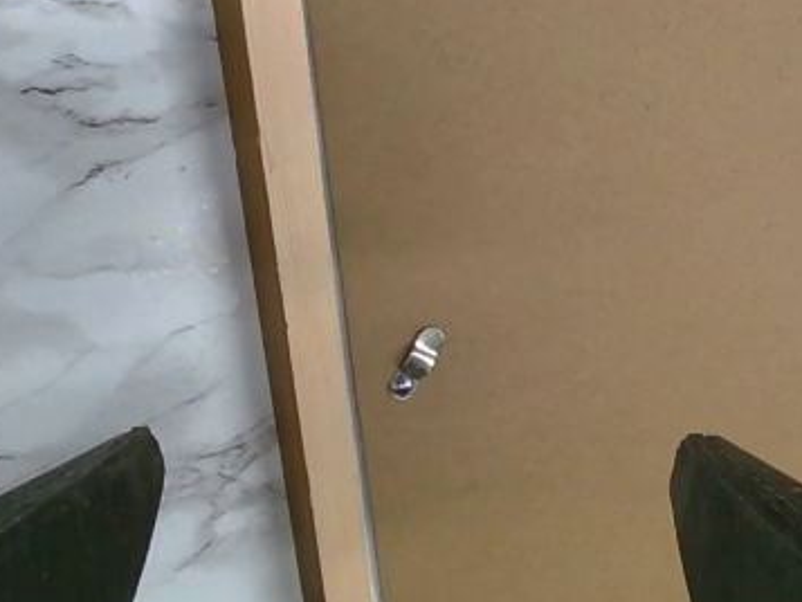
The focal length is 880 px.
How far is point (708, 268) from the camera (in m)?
0.252
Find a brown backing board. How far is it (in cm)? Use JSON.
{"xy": [749, 115], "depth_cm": 23.7}
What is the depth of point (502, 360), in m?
0.254
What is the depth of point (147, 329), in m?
0.224
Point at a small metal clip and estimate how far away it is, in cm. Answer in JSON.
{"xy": [430, 340], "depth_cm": 24.9}
